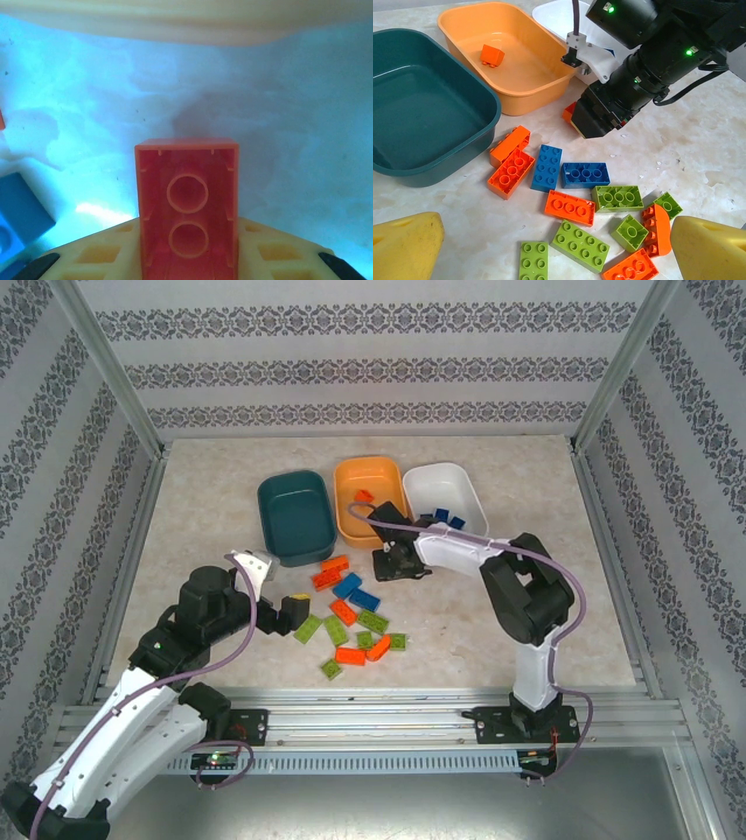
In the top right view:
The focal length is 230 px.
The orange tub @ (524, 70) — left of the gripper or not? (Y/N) Y
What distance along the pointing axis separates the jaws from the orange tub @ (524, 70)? approximately 39.0 centimeters
